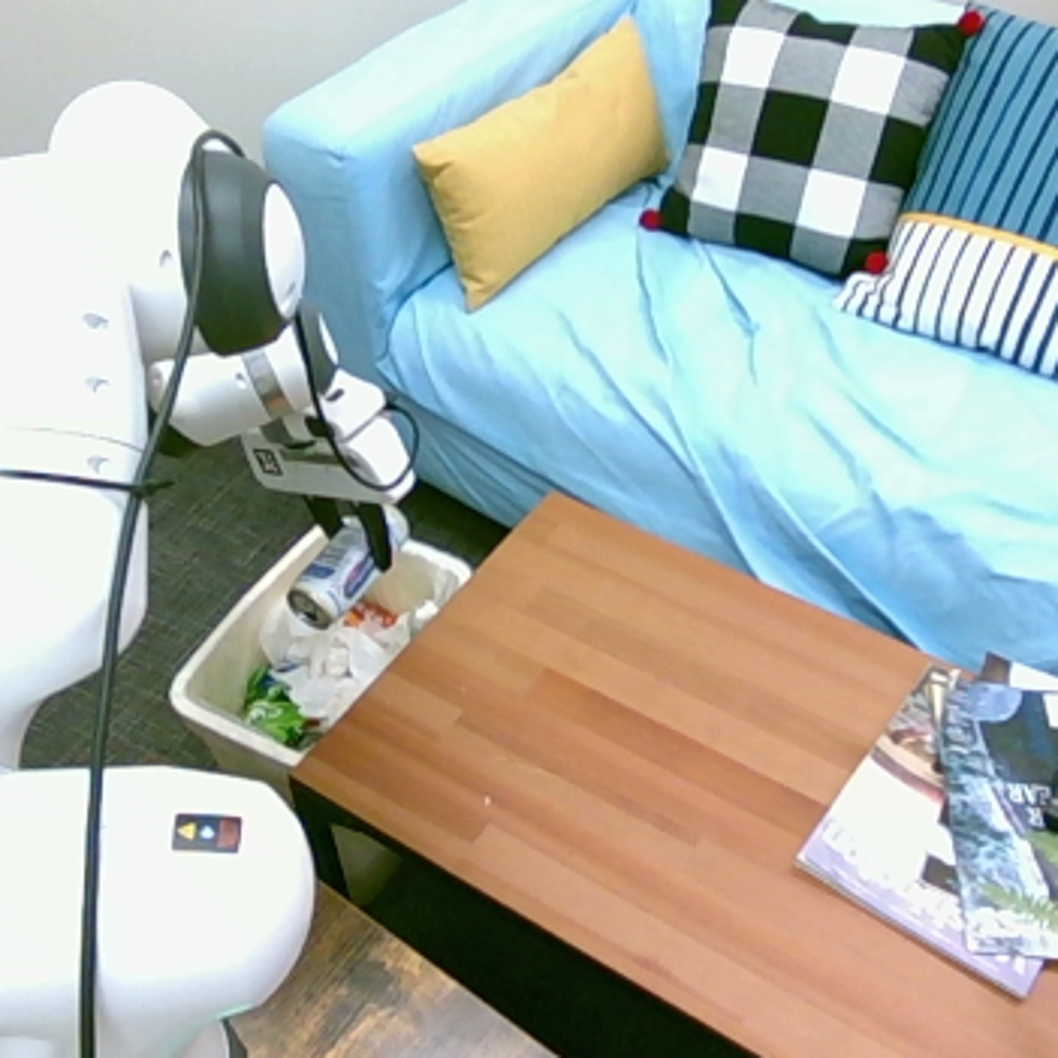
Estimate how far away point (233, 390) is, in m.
0.99
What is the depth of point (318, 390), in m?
1.02
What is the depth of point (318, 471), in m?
1.17
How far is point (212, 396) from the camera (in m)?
0.98
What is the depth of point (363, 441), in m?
1.10
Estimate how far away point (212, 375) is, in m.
0.98
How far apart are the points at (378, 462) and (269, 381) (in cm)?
15.0
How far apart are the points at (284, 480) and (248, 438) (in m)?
0.06
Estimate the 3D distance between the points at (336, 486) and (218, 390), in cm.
20.6
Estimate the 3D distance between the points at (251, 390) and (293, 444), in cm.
15.3
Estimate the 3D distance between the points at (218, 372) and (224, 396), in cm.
2.0
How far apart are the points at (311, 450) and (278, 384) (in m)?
0.17
